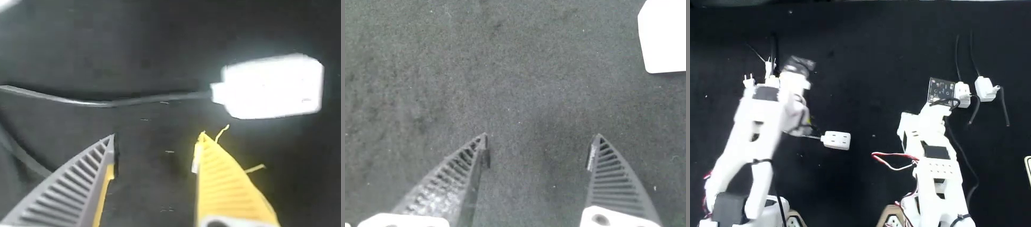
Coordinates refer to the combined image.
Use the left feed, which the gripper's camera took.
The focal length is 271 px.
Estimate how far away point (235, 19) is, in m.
0.159
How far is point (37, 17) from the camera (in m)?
0.159
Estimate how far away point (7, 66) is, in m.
0.168
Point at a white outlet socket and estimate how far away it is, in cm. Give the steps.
Position in the image: (269, 86)
Edges: (264, 58), (272, 118)
Span in the image = √((272 - 264)² + (118 - 58)²) = 61 px
Physical span ≈ 3.7 cm
Depth = focal length · physical span / span in the image = 271 · 3.7 / 61 = 16.4 cm
